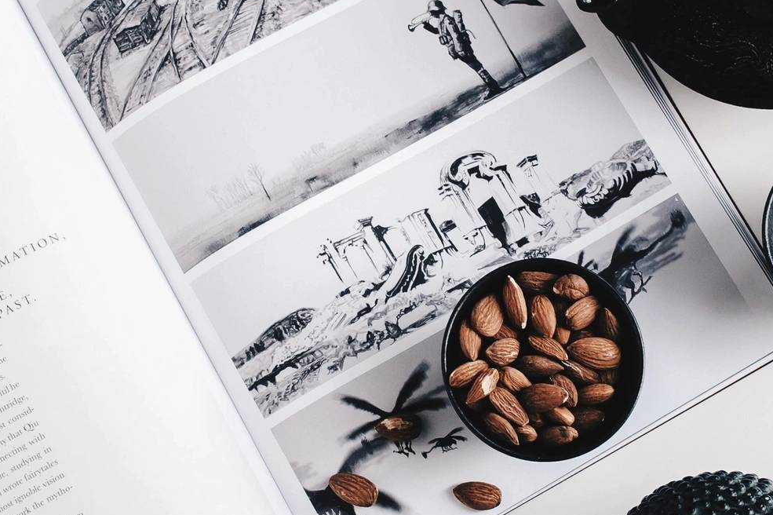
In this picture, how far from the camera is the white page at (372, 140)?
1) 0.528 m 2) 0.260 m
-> 1) 0.528 m
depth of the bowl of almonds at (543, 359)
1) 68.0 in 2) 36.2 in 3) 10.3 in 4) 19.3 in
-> 4) 19.3 in
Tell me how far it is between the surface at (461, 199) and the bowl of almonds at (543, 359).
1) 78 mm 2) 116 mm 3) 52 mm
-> 1) 78 mm
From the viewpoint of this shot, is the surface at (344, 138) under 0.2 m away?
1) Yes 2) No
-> 2) No
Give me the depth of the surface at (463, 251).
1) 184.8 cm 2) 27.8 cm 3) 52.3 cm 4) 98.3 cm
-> 3) 52.3 cm
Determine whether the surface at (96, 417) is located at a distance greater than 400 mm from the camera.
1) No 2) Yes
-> 2) Yes
